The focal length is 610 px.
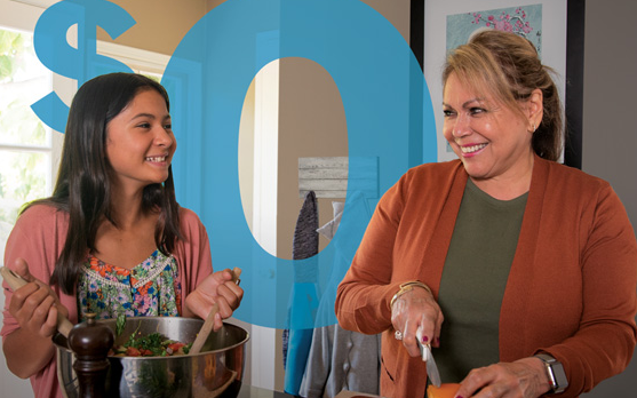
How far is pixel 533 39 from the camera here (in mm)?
1977

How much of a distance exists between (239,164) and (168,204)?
2542 millimetres

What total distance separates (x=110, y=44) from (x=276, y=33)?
0.96m

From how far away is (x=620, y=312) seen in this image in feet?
4.13

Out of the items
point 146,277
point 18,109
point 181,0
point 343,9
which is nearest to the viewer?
point 146,277

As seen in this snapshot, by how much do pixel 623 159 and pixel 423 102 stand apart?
670mm

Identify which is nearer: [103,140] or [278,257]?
[103,140]

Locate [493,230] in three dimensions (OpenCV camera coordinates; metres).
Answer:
(0.41, 0.07, 1.43)

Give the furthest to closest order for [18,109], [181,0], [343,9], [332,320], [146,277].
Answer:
[181,0] > [18,109] > [343,9] > [332,320] > [146,277]

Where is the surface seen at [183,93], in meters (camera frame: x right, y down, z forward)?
(-0.82, -0.65, 3.72)

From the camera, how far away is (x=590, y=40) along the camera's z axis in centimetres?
188

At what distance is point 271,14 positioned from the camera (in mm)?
3726

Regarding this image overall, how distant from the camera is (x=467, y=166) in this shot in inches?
56.2

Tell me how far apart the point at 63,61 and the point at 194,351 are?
2.54 metres

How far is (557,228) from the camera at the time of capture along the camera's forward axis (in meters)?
1.35

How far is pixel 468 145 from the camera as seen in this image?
141cm

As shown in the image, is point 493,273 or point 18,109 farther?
point 18,109

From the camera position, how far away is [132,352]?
0.96 m

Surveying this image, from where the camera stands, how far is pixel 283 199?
8.31 feet

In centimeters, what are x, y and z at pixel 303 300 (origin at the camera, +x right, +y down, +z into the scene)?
(-5, 37, 223)

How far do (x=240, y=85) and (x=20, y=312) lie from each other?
2.97m

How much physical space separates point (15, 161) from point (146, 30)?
1.13m

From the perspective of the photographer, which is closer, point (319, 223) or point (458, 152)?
point (458, 152)
